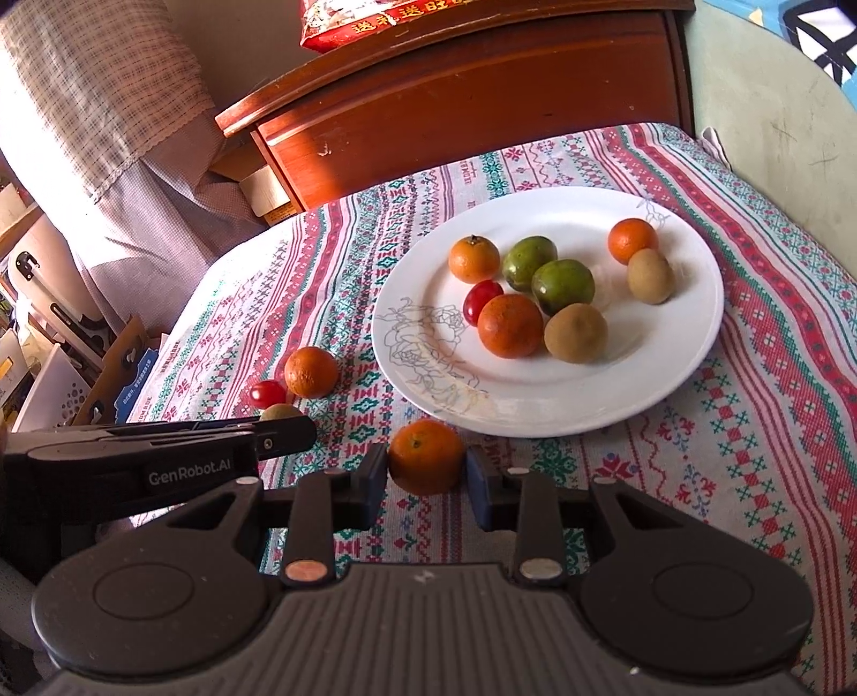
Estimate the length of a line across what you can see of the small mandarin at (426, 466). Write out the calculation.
Real size ≈ 2.8 cm
Opposite edges: (426, 418), (426, 496)
Apparent size = 496 - 418 = 78 px
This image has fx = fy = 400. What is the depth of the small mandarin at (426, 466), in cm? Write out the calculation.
Depth = focal length × real size / apparent size = 400 × 2.8 / 78 = 14.4 cm
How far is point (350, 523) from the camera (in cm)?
9.4
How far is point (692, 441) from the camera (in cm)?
13.3
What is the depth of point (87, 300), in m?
0.599
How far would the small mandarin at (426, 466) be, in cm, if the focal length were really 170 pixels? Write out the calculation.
Depth = focal length × real size / apparent size = 170 × 2.8 / 78 = 6.1 cm
